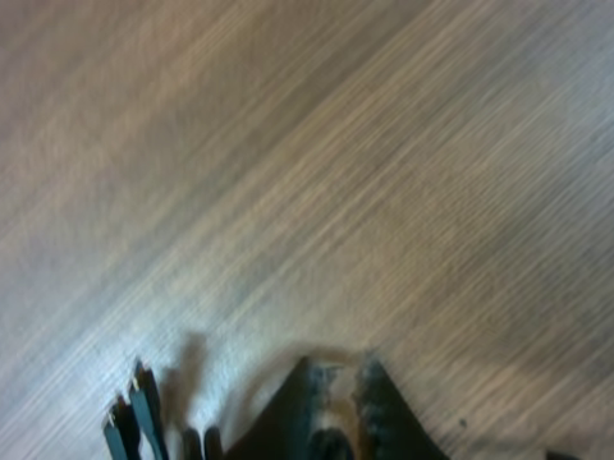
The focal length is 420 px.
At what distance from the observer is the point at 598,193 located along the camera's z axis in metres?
0.164

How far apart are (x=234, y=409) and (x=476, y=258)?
0.413ft

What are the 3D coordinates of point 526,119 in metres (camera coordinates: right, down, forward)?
(0.095, -0.048, 0.172)

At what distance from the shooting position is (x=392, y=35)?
18.5cm

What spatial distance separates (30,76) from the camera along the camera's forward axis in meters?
0.218

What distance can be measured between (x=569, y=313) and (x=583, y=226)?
1.47 inches

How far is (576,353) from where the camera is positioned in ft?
0.533

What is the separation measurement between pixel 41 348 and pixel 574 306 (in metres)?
0.243

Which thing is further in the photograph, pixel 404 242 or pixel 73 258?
pixel 73 258

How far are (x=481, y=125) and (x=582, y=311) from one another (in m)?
0.090

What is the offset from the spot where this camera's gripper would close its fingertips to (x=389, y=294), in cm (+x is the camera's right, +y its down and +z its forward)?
(2.8, -0.6, 8.4)

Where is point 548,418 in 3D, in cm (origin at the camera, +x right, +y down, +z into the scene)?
(10.1, 7.9, 16.3)

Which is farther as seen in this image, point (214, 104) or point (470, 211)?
point (214, 104)

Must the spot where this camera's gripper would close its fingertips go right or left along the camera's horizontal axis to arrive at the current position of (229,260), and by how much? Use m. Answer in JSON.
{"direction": "left", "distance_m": 0.042}

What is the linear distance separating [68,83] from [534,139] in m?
0.221

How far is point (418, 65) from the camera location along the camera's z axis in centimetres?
18.2

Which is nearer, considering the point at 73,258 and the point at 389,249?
the point at 389,249

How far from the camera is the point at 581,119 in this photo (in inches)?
6.59

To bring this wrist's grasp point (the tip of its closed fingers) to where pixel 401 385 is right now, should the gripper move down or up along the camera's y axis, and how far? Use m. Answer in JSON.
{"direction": "down", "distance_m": 0.033}

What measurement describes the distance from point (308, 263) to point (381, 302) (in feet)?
0.119

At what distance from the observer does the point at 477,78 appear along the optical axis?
0.580ft

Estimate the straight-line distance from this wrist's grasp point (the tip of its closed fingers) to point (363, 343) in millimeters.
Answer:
88

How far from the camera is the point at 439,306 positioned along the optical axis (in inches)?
6.86

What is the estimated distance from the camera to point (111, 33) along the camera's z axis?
0.211 meters

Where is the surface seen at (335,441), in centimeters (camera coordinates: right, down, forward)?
(1.3, 9.2, 17.9)
